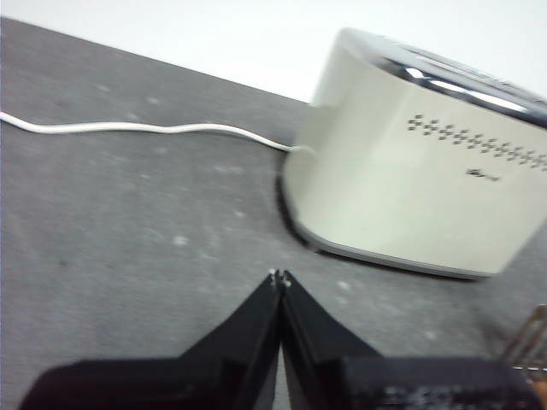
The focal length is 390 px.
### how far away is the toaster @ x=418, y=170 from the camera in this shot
approximately 30.8 centimeters

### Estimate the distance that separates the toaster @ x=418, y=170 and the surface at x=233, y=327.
approximately 25.4 centimeters

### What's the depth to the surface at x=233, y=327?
approximately 9.2 centimeters

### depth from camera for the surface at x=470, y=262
approximately 38.0 centimeters

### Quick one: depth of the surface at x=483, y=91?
approximately 28.3 centimeters

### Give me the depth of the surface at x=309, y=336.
approximately 8.7 centimeters

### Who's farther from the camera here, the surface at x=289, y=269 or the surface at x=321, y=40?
the surface at x=321, y=40

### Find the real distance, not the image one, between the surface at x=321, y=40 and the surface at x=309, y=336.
approximately 69.4 centimeters

